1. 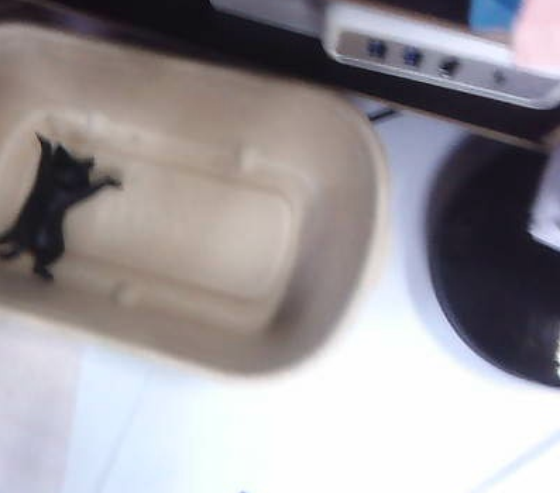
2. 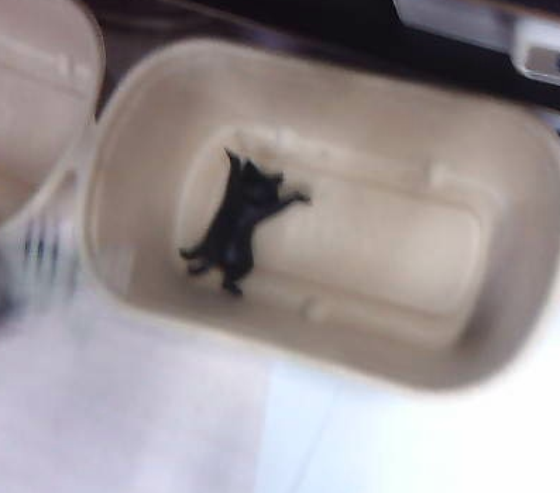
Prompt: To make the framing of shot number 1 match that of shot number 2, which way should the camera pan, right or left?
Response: Left.

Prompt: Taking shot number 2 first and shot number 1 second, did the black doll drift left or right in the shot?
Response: Left.

